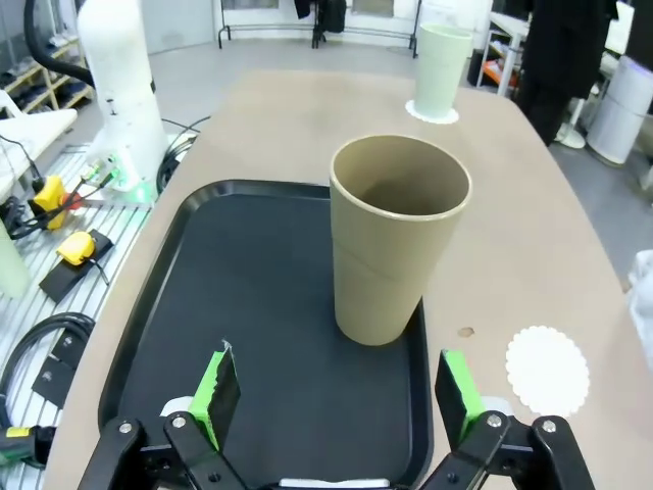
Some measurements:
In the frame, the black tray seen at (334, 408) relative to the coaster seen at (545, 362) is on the left.
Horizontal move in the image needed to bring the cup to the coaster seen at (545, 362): right.
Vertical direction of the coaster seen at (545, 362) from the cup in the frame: down
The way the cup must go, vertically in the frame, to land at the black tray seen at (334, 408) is down.
